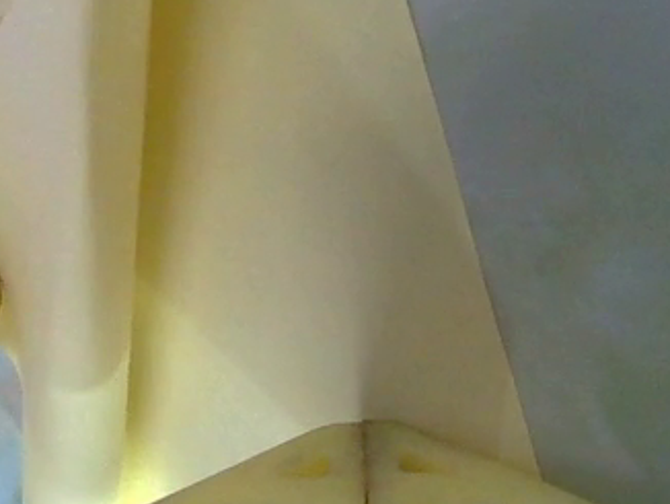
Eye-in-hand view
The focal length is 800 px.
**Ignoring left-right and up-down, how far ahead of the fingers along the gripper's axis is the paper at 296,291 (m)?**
0.007 m.

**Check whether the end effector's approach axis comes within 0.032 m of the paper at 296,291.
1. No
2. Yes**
2.

